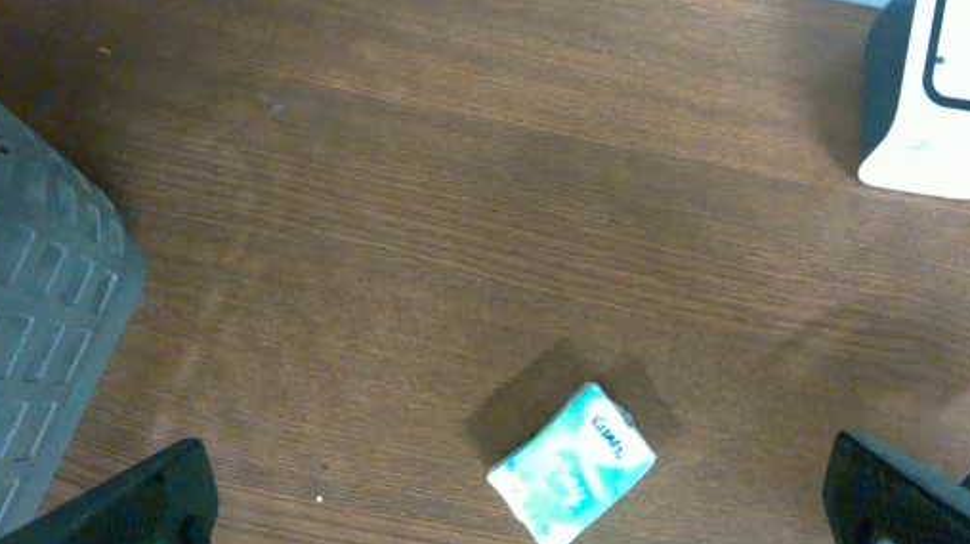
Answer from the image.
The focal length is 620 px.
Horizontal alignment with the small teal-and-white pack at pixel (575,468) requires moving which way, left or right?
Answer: Right
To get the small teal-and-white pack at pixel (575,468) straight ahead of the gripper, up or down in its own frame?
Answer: Down
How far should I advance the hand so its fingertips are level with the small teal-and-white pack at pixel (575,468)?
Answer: ~6.5 inches
